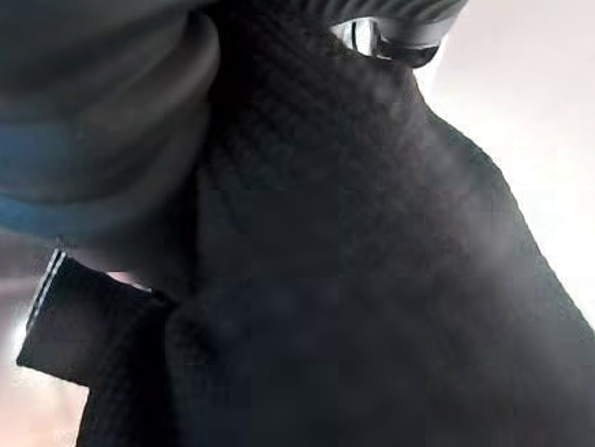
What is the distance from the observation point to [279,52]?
0.221ft

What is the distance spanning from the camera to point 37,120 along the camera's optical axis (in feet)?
0.170

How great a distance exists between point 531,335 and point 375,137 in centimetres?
3.3

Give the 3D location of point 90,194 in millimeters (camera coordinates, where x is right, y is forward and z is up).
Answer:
(-30, 59, 4)

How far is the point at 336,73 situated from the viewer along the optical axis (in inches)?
2.65

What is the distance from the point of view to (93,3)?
0.155 ft

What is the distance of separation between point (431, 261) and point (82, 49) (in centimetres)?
5.0

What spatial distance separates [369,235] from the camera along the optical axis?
0.197 ft

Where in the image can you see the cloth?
(360, 379)

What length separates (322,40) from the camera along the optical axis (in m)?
0.071

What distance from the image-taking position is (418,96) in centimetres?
7.5

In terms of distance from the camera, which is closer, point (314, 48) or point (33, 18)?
point (33, 18)

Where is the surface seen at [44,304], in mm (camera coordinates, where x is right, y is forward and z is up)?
(-65, 102, -20)

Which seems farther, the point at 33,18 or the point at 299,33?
the point at 299,33

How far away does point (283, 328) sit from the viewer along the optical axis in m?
0.055

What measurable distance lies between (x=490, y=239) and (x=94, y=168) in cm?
5.5
